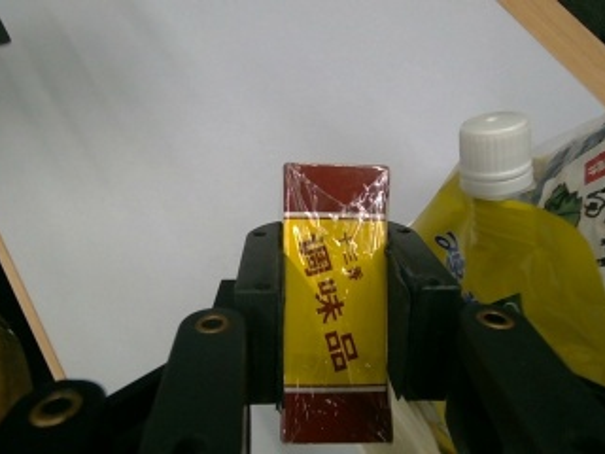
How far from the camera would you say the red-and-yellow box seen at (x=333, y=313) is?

About 9.3 cm.

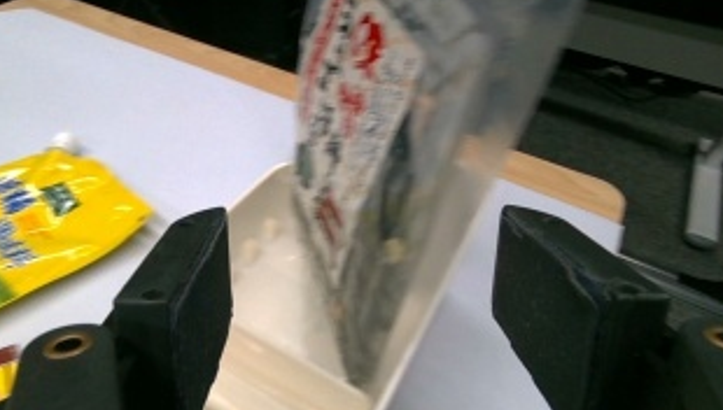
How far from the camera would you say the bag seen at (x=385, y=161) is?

About 18.9 cm.

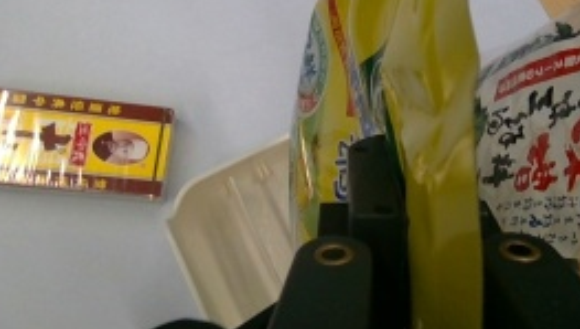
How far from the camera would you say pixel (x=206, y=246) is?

About 32.3 cm.

